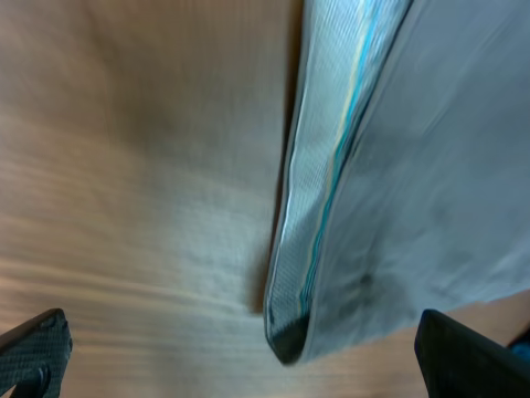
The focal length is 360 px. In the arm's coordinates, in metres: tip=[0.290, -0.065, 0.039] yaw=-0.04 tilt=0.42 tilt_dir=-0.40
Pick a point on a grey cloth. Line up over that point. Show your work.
Grey cloth: pixel (462, 222)
Where the gripper would land: (188, 210)
Error right in the picture ≈ 0.175 m
Error up in the picture ≈ -0.058 m
Picture right, in the arm's axes = (cos(yaw), sin(yaw)) = (cos(-0.04), sin(-0.04)) = (0.999, -0.040)
Picture up, in the arm's axes = (-sin(yaw), cos(yaw)) = (0.040, 0.999)
Move = error right * picture right + error up * picture up = 0.175 * (0.999, -0.040) + (-0.058) * (0.040, 0.999) = (0.173, -0.065) m
Goal = tip + move = (0.290, -0.065) + (0.173, -0.065) = (0.463, -0.130) m
Distance to move = sqrt(0.173^2 + (-0.065)^2) = 0.185 m
Already lined up (within 0.02 m)? 0.185 >= 0.02, so no
